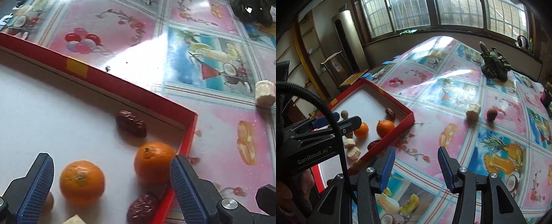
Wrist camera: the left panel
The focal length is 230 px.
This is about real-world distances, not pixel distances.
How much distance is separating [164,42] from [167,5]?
3.99 inches

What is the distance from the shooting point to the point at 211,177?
198 mm

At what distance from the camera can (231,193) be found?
0.190 m

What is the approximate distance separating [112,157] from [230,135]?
0.126 metres

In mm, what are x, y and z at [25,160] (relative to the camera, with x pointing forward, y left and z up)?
(173, 94, -42)

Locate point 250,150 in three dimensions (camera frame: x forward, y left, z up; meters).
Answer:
(0.220, -0.120, -0.041)

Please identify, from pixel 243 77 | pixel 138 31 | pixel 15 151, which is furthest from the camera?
pixel 138 31

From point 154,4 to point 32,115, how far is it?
267mm

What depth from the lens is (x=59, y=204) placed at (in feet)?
0.521

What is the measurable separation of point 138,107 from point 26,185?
14.9cm

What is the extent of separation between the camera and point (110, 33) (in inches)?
11.66

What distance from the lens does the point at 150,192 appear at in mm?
169

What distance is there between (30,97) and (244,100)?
24.4cm

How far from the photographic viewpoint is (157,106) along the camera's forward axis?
214 mm

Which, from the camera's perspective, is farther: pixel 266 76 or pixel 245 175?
pixel 266 76

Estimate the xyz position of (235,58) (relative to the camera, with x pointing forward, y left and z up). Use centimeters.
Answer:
(31.0, -14.4, 7.6)

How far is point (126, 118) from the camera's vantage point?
200 mm

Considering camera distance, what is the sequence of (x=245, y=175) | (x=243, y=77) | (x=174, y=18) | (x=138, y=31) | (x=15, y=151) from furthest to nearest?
(x=174, y=18)
(x=138, y=31)
(x=243, y=77)
(x=245, y=175)
(x=15, y=151)

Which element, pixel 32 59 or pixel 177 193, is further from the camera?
pixel 32 59

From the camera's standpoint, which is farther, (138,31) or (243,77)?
(138,31)

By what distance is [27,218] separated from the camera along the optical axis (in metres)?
0.074

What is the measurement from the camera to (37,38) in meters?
0.260

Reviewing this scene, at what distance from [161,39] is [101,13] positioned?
0.094 m
